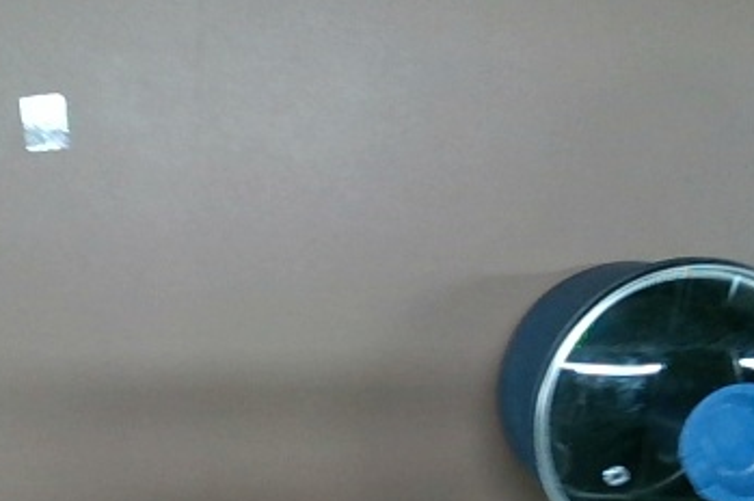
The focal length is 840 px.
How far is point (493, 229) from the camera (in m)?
0.509
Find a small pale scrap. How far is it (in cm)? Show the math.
Location: (44, 124)
Endpoints: (41, 96), (47, 152)
Apparent size = √((47 - 41)² + (152 - 96)²) = 56 px
Real size ≈ 3.2 cm
Distance from the camera = focal length × real size / apparent size = 840 × 3.2 / 56 = 48.0 cm
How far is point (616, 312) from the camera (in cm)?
43.6
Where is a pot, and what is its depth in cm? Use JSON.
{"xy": [532, 415], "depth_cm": 44.7}
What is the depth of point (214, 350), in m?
0.515
